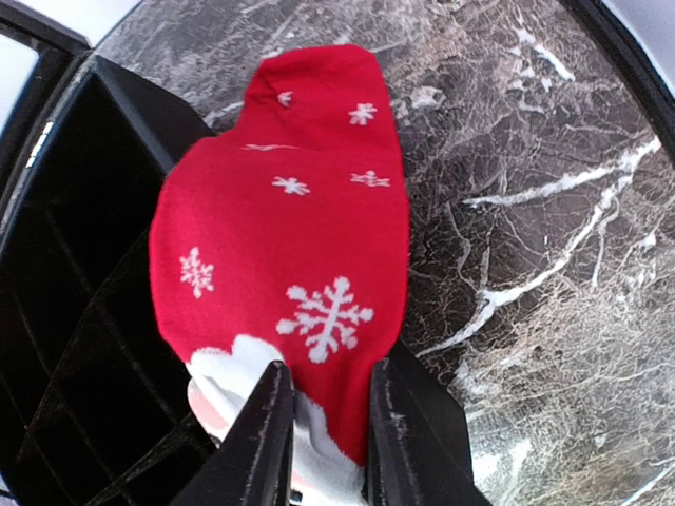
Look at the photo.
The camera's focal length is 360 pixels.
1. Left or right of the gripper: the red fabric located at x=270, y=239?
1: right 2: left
2
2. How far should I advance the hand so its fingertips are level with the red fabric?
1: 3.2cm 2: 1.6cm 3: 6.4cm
1
